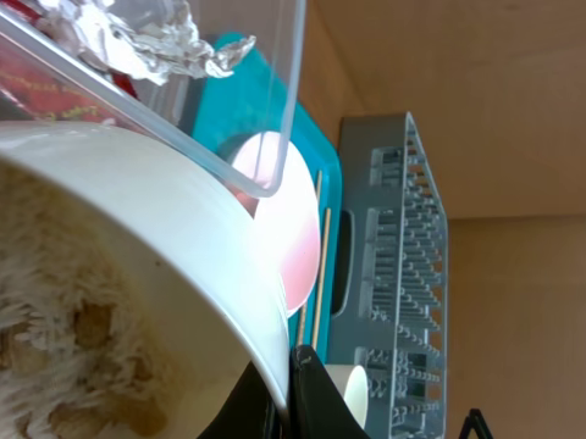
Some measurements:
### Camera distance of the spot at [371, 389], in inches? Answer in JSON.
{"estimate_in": 18.7}

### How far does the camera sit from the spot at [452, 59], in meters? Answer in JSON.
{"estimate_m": 0.618}

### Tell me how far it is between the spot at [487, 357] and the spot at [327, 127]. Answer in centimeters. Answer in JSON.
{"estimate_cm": 90.6}

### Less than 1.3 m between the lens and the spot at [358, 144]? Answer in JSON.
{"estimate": true}

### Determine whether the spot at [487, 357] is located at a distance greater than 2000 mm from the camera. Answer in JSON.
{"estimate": false}

